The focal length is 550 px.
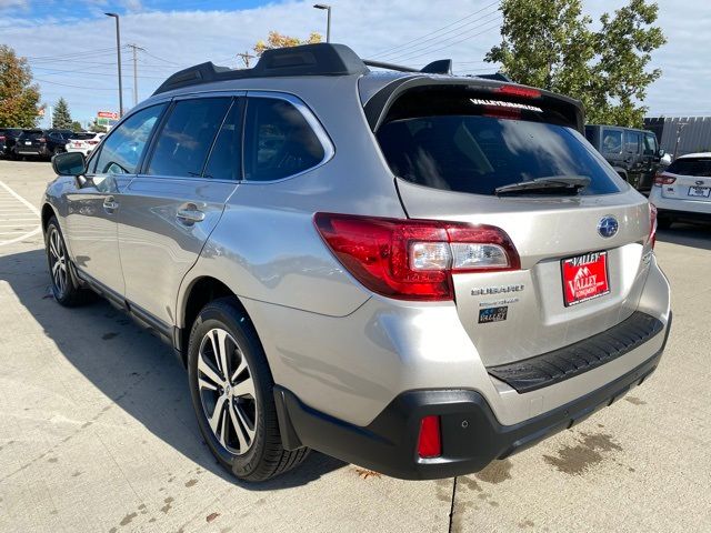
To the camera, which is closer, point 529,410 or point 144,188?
point 529,410

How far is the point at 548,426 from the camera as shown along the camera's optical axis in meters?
1.94

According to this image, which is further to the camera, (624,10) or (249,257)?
(624,10)

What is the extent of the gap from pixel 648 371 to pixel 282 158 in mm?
1837

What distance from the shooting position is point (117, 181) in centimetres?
346

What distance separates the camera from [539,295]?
1.94m

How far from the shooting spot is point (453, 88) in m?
2.15

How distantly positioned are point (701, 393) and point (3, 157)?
3286 cm

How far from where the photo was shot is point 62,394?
3213 millimetres

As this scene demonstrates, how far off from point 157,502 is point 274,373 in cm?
82

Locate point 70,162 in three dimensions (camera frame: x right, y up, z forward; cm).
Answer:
(-218, 79, 419)

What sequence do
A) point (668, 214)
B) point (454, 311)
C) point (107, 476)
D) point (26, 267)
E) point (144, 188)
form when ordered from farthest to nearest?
point (668, 214) > point (26, 267) > point (144, 188) > point (107, 476) > point (454, 311)

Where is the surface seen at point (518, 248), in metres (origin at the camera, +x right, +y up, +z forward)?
(0.55, 0.06, 1.85)

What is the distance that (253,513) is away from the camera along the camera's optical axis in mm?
2246

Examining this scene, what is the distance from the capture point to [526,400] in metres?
1.84

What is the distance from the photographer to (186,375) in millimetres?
3506

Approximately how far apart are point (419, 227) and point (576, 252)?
69cm

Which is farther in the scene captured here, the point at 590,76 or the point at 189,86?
the point at 590,76

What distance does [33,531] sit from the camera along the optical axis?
2.14m

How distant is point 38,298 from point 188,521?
12.3 feet

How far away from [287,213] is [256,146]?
56 centimetres

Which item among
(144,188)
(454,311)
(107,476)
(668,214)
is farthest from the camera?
(668,214)

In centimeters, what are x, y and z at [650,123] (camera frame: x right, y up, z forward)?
(1492, 722, 2769)
